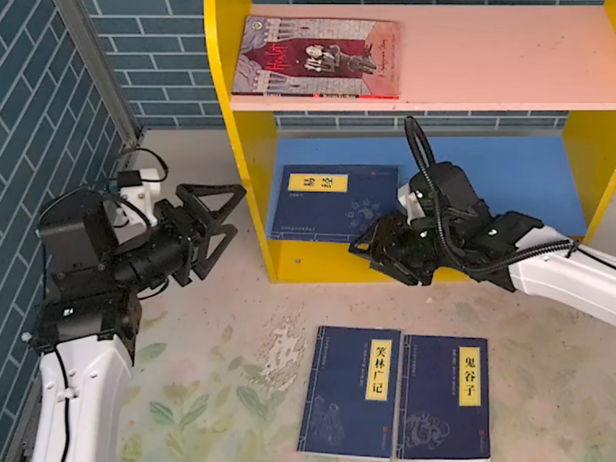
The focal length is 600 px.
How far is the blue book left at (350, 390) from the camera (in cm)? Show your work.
Physical size ≈ 14.3 cm
Edge pixels: (302, 386), (399, 394)
Size in the image = √((399 - 302)² + (394 - 386)²) = 97 px
Distance from the camera = focal length · physical size / size in the image = 600 · 14.3 / 97 = 88.5 cm
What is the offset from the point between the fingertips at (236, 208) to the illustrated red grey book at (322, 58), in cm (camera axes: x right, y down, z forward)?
11.1, -18.7, -1.6
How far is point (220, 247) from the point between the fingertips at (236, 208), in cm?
5.4
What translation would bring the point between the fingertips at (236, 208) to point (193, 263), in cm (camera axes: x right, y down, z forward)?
-3.2, 6.1, -6.8
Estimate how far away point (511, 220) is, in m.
0.678
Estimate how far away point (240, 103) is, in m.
0.701
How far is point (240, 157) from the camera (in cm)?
76.9
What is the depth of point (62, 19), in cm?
104.4
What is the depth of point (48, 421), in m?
0.470
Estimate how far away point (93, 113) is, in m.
1.165
